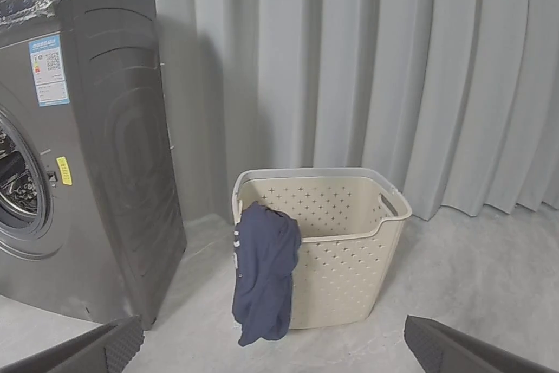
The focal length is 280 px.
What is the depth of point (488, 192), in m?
1.046
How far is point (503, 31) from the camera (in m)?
0.751
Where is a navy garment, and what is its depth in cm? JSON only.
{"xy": [266, 271], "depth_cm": 48.4}
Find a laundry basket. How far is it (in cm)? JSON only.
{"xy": [354, 238], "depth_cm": 55.0}
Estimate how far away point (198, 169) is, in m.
1.049
